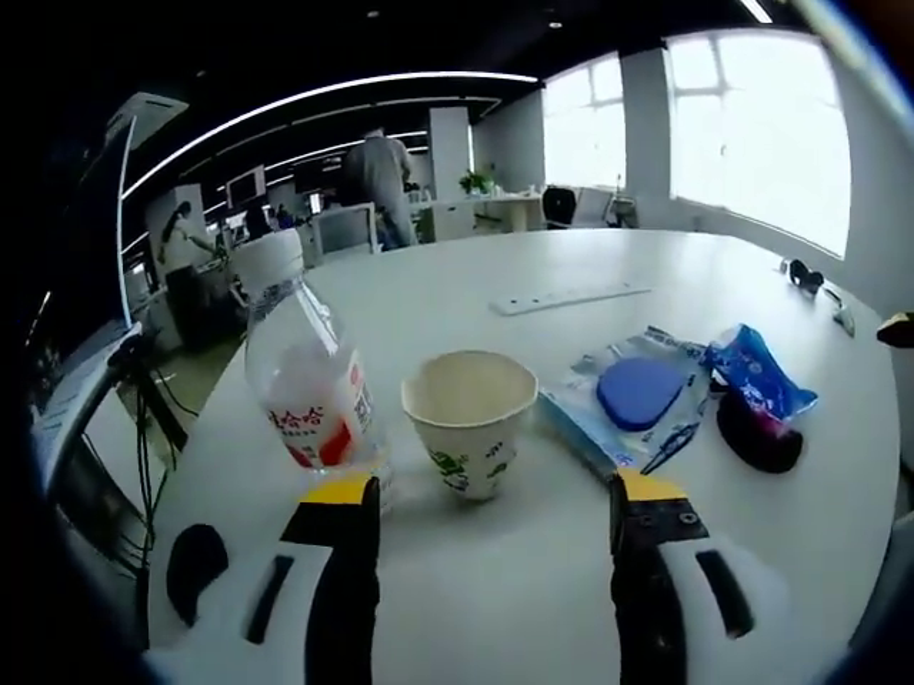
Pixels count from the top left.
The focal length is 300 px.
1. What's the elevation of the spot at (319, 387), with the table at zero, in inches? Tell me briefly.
Measured up from the table, the spot at (319, 387) is at 4.4 in.
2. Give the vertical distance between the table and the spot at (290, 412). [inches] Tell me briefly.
The spot at (290, 412) is 4.1 in above the table.
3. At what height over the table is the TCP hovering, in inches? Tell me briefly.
The tool tip's height over the table is 2.9 in.
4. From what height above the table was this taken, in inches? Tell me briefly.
The camera is 7.2 in above the table.
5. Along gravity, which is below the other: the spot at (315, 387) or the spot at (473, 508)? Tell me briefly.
Of the spot at (315, 387) and the spot at (473, 508), the spot at (473, 508) is lower.
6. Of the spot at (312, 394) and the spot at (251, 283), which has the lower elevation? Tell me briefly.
Of the spot at (312, 394) and the spot at (251, 283), the spot at (312, 394) is lower.
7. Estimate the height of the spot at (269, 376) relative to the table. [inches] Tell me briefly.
The spot at (269, 376) is 4.8 in above the table.
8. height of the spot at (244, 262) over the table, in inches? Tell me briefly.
The spot at (244, 262) is 6.7 in above the table.
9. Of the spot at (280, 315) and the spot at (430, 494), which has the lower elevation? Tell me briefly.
The one that's lower is the spot at (430, 494).
